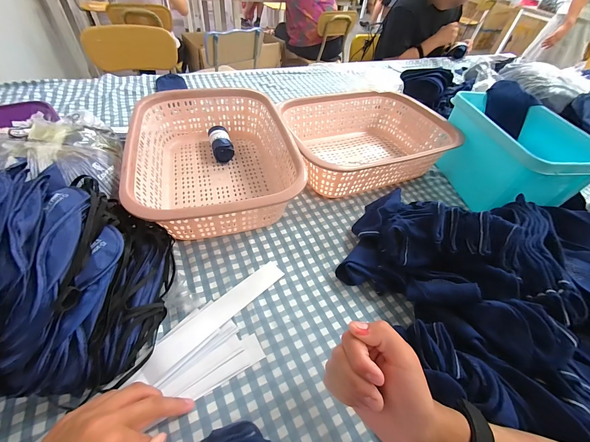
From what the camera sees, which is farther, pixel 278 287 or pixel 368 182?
pixel 368 182

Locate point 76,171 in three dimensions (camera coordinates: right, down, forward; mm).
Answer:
(-311, -70, 374)

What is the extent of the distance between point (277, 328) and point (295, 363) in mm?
50

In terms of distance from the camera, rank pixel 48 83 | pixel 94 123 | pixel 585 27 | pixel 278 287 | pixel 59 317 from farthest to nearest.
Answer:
pixel 585 27 > pixel 48 83 > pixel 94 123 > pixel 278 287 > pixel 59 317

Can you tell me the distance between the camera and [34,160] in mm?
371

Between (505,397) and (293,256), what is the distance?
30.9 centimetres

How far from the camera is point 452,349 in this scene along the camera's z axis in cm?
30.5

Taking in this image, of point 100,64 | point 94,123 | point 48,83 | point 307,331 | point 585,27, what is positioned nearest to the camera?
point 307,331

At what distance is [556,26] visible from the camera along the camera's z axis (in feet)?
6.046

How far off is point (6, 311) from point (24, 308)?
1.1 centimetres

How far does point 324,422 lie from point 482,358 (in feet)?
0.651

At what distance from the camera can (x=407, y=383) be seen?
22.0cm

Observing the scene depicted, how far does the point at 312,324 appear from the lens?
0.374m

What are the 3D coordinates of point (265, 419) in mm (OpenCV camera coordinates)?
(-33, 225, 298)

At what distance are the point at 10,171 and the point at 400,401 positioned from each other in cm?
45.8

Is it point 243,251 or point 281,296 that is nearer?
point 281,296

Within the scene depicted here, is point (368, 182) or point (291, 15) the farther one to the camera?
point (291, 15)

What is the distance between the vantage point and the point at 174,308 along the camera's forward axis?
1.197ft

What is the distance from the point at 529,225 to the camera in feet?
1.295

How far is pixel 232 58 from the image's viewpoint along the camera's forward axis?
4.928ft

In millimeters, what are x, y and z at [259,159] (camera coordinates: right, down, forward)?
(-80, -141, 600)

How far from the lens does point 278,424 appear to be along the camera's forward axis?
29.6cm

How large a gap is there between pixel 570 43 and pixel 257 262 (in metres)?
2.707
